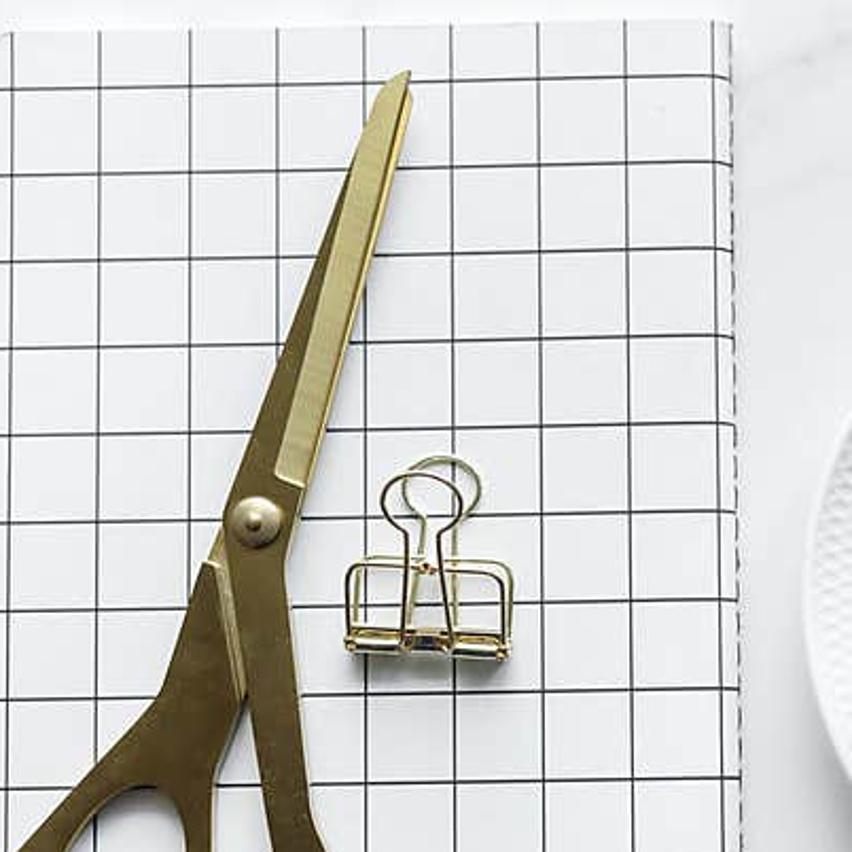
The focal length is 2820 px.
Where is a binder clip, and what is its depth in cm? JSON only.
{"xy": [420, 564], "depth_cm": 52.0}
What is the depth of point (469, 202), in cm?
53.0
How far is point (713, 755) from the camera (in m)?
0.524
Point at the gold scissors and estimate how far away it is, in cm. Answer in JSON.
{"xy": [217, 691], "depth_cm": 52.1}
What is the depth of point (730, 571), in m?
0.526
